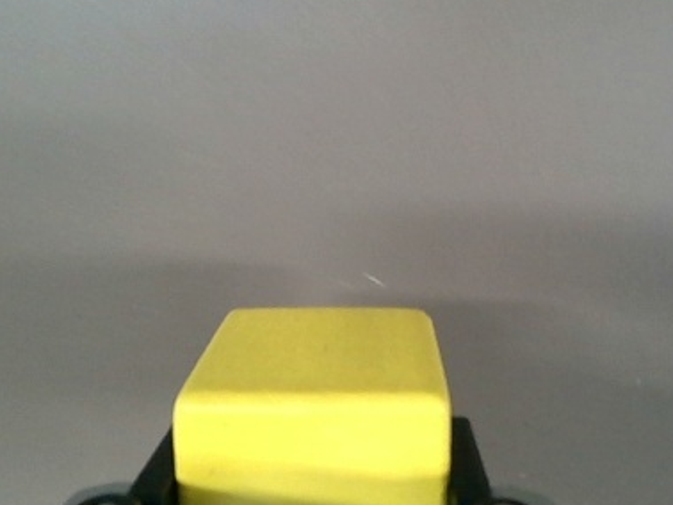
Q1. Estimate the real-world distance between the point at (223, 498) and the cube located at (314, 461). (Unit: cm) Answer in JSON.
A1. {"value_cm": 1.8}

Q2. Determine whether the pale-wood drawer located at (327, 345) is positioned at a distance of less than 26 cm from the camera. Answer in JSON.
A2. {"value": null}

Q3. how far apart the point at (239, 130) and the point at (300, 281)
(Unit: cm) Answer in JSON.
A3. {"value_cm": 5.8}

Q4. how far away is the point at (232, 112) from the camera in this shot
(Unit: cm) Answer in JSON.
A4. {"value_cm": 23.9}

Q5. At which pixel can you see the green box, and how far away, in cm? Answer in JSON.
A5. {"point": null, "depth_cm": null}

